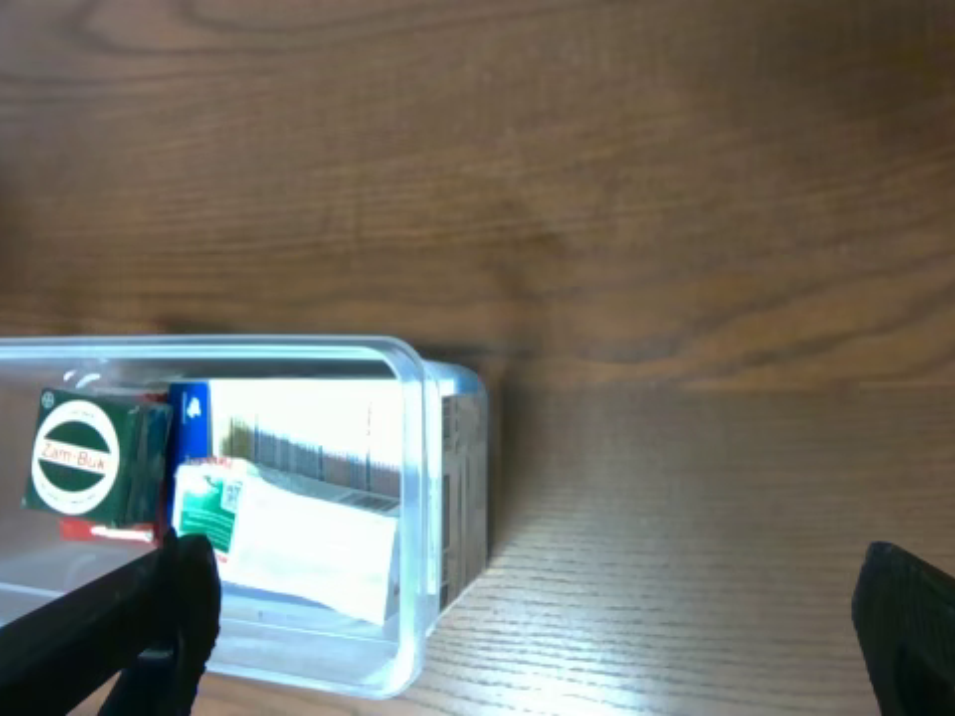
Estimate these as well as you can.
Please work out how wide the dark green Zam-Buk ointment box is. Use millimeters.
67 mm
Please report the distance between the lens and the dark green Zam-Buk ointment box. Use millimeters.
317 mm
